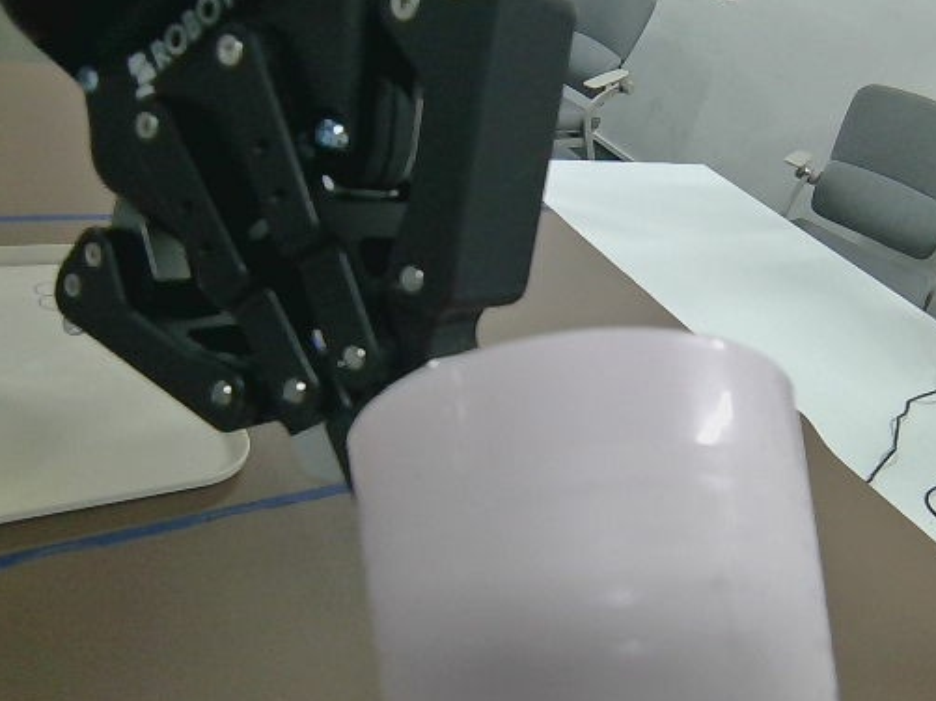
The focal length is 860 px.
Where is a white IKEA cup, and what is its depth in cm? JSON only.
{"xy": [591, 537], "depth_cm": 11.8}
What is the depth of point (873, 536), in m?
0.724
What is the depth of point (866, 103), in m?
2.614
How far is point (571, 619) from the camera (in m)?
0.117
